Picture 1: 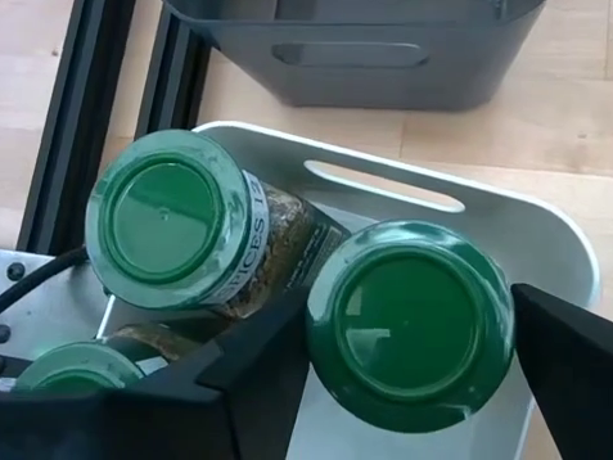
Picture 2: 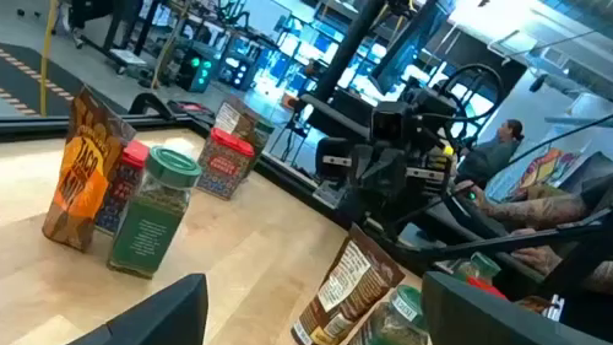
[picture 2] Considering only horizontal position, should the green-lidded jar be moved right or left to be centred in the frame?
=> Right.
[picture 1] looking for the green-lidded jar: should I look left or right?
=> Right.
